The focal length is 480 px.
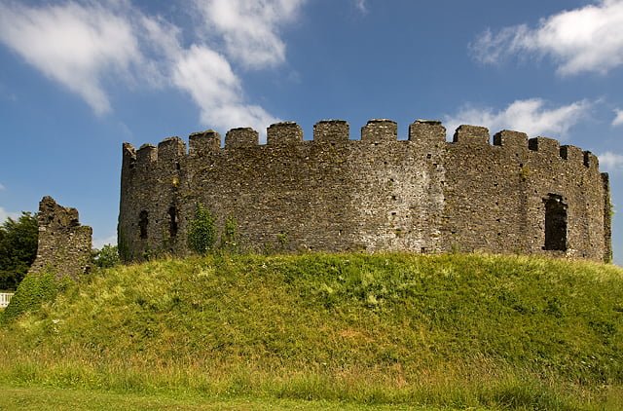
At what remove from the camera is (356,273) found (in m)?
16.8

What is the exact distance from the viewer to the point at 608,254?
24047 millimetres

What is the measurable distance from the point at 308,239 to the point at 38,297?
1091 cm

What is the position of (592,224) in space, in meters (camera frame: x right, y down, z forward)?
(12.98, 0.88, 22.17)

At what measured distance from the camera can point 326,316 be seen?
48.9ft

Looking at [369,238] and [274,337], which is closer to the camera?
[274,337]

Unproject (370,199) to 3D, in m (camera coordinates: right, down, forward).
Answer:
(2.33, -0.25, 19.00)

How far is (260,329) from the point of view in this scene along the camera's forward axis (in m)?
14.3

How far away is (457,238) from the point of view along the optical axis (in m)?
19.0

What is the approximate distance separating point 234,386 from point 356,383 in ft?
8.87

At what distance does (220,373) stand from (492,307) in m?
8.50

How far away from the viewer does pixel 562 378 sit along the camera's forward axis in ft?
39.2

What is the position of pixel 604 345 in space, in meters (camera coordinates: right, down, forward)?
(8.16, 3.88, 13.34)

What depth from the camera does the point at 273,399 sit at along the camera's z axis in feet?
32.9

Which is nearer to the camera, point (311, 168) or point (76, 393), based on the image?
point (76, 393)

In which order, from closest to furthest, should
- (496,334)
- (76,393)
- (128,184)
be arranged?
(76,393) < (496,334) < (128,184)

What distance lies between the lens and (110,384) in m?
10.8

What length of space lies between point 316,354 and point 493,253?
962 cm

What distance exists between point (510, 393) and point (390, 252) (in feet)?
29.1

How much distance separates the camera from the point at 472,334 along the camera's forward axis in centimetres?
1367

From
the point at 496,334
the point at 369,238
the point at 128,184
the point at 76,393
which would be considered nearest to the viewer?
the point at 76,393

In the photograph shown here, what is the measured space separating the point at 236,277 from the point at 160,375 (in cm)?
625
